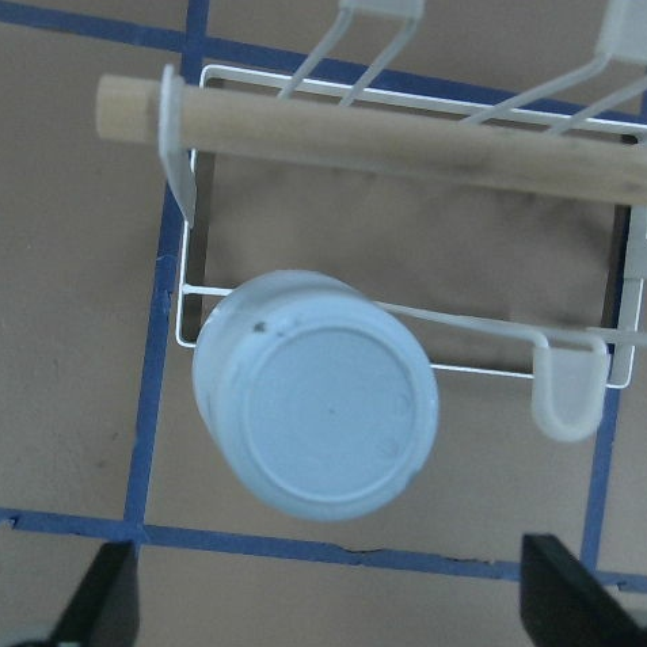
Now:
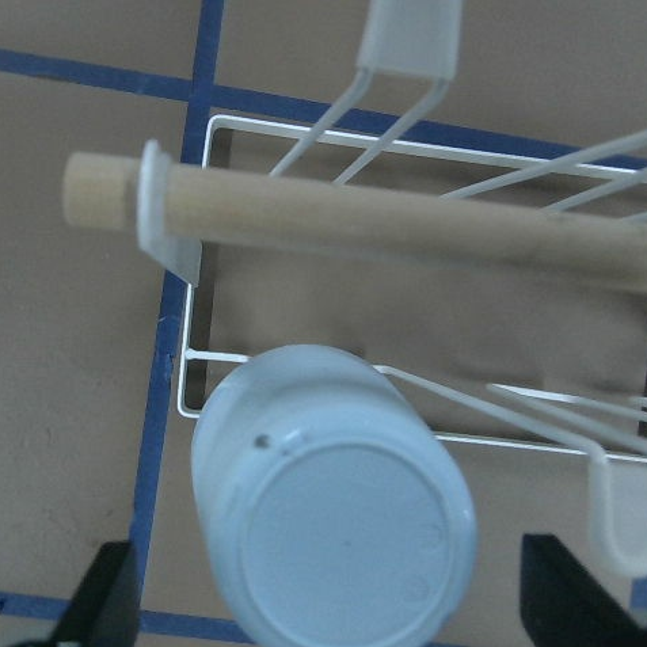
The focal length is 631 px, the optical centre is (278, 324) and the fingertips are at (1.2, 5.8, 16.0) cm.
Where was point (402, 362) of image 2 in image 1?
[380, 296]
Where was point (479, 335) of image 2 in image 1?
[451, 271]
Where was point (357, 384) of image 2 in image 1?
[340, 289]
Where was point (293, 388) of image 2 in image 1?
[285, 292]
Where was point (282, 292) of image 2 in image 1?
[270, 231]
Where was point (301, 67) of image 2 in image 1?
[287, 19]
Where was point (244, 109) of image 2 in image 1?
[235, 60]
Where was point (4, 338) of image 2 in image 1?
[13, 276]
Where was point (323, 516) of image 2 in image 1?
[311, 387]
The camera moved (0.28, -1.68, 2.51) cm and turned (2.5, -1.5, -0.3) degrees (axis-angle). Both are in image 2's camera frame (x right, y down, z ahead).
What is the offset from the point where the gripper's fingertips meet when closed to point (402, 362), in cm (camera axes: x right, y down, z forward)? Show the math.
In image 1: (380, 296)
Lens distortion: small
Corrected for the turn = (380, 296) rotated by (-2.5, 1.5, 0.3) degrees = (397, 324)
Shift in y = 324 − 362 = -38 px
Pixels from centre = 324 − 324 = 0 px
Depth = (focal length × move down − pixels from centre × move ahead) / shift = (631 × (-1.68) − 0 × 2.51) / (-38) = (-1060.08 − 0) / (-38) = -1060.08 / (-38) = 27.9 cm
Right of the camera = (x − centre x) × depth / focal length = (402 − 278) × 27.9 / 631 = 5.5 cm
Down from the camera = (y − centre y) × depth / focal length = (362 − 324) × 27.9 / 631 = 1.7 cm
From the fingertips = (right, down, depth) − fingertips = (5.5, 1.7, 27.9) − (1.2, 5.8, 16.0) = (4.3, -4.1, 11.9) cm
Between the fingers? no
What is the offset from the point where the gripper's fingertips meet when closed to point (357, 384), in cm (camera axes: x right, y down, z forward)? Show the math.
In image 1: (340, 289)
Lens distortion: small
Corrected for the turn = (340, 289) rotated by (-2.5, 1.5, 0.3) degrees = (357, 317)
Shift in y = 317 − 384 = -67 px
Pixels from centre = 317 − 324 = -7 px
Depth = (focal length × move down − pixels from centre × move ahead) / shift = (631 × (-1.68) − (-7) × 2.51) / (-67) = (-1060.08 − (-17.57)) / (-67) = -1042.51 / (-67) = 15.6 cm
Right of the camera = (x − centre x) × depth / focal length = (357 − 278) × 15.6 / 631 = 2.0 cm
Down from the camera = (y − centre y) × depth / focal length = (384 − 324) × 15.6 / 631 = 1.5 cm
From the fingertips = (right, down, depth) − fingertips = (2.0, 1.5, 15.6) − (1.2, 5.8, 16.0) = (0.8, -4.3, -0.4) cm
Between the fingers? no
